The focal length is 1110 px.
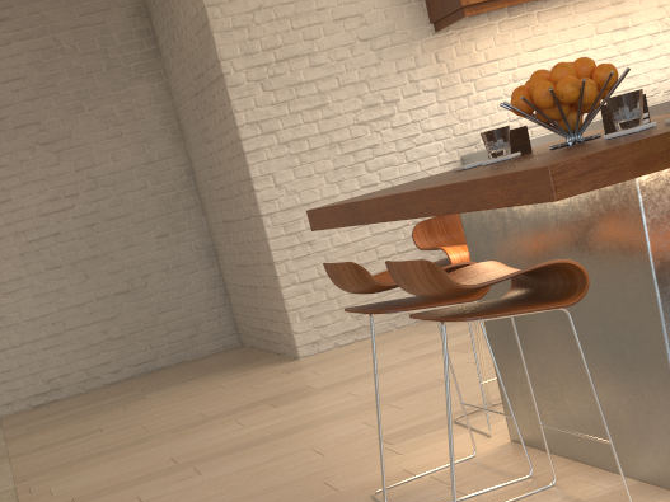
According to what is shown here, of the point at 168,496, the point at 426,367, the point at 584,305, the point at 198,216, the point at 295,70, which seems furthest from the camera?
the point at 198,216

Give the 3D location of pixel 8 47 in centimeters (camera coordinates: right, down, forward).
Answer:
(-219, -133, 779)

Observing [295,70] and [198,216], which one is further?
[198,216]

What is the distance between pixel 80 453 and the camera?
5.57 metres

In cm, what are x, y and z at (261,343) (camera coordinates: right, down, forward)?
(-51, 63, 762)

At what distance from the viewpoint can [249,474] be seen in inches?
166

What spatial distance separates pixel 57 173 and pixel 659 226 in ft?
19.0

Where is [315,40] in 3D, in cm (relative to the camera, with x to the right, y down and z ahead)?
(-11, -120, 684)

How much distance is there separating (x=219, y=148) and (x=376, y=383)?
4.10 metres

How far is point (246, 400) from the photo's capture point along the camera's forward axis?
584 cm

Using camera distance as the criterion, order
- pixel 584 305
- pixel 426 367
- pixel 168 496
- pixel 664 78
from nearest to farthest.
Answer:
pixel 584 305, pixel 168 496, pixel 426 367, pixel 664 78

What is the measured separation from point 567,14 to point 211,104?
7.51 feet

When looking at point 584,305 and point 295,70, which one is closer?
point 584,305

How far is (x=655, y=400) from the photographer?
286 cm

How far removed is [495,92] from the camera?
719cm

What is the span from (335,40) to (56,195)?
7.61 feet

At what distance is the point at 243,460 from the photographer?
4478 mm

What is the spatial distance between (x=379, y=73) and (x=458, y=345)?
1.91m

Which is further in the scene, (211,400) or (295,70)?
(295,70)

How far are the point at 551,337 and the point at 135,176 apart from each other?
521cm

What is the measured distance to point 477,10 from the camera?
6.68 m

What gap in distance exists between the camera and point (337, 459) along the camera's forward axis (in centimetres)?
411

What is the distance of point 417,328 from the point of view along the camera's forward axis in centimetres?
680
